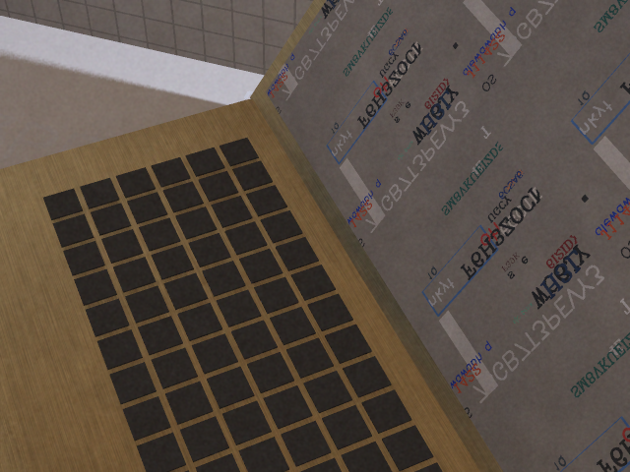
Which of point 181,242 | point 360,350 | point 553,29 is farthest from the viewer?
point 181,242

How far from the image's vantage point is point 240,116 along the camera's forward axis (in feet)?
1.77

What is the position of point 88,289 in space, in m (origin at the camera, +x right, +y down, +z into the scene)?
(-0.106, 0.025, 0.458)

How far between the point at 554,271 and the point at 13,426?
23.3 centimetres

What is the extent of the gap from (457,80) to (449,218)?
0.205ft

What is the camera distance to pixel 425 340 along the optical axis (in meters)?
0.43

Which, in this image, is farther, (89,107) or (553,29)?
(89,107)

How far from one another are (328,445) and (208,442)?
1.97 inches

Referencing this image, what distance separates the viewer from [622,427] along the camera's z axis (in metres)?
0.36

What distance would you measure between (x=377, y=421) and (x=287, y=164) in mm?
158

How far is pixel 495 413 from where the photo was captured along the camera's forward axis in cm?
40.2

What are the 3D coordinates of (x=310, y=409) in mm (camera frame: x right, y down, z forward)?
(-2, 75, 421)

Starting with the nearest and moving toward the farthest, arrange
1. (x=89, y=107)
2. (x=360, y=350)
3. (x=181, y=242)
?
(x=360, y=350), (x=181, y=242), (x=89, y=107)

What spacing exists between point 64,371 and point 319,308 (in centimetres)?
11.8

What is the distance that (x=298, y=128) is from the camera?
51.5 cm

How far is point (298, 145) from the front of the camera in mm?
513

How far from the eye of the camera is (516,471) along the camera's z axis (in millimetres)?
391

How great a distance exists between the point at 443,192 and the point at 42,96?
255 mm

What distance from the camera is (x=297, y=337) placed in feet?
1.46

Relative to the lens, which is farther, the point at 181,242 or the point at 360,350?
the point at 181,242

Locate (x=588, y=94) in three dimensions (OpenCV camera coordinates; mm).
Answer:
(108, -56, 387)

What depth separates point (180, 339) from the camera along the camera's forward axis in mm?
442

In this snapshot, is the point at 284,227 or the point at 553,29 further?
the point at 284,227
